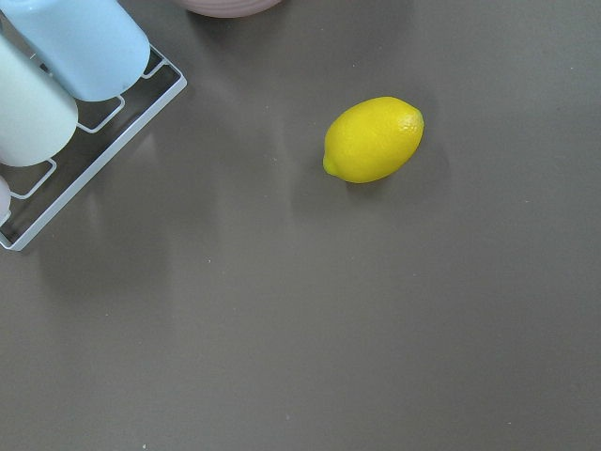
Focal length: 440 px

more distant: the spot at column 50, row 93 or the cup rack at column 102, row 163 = The cup rack at column 102, row 163
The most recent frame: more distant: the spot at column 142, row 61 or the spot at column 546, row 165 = The spot at column 546, row 165
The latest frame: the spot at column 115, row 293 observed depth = 15.3 in
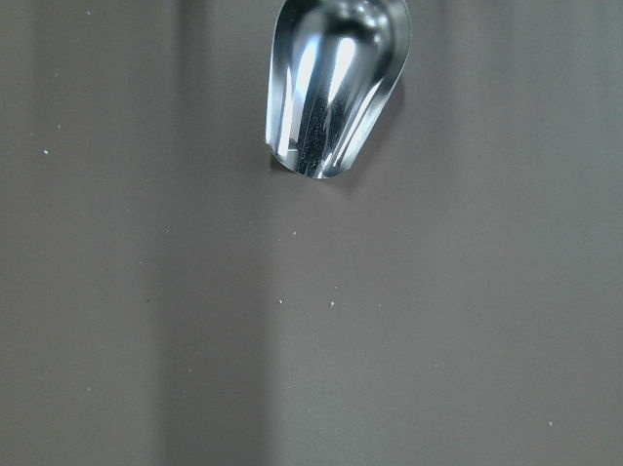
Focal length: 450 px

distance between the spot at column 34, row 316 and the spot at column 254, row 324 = 7.1 in
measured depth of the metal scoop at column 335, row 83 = 13.1 in
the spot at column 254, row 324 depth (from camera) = 14.1 in
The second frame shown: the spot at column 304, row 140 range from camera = 13.5 in
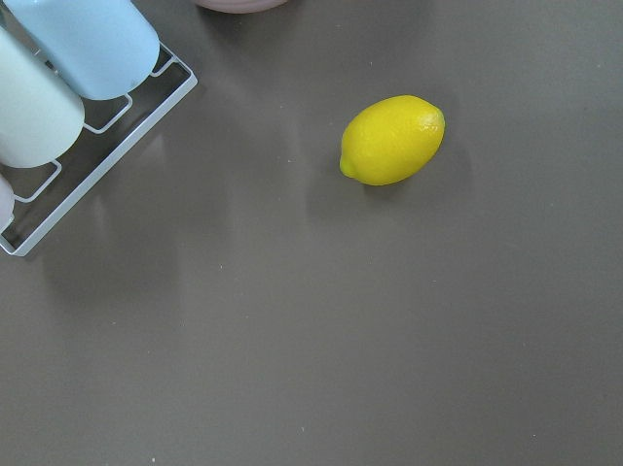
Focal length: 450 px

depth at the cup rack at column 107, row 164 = 15.9 in
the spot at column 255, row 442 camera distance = 14.3 in
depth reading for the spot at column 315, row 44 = 16.4 in
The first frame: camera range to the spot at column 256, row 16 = 16.8 in
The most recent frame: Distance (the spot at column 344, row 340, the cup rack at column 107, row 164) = 10.2 in
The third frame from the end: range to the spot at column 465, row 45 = 16.2 in
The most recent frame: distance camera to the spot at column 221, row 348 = 14.8 in
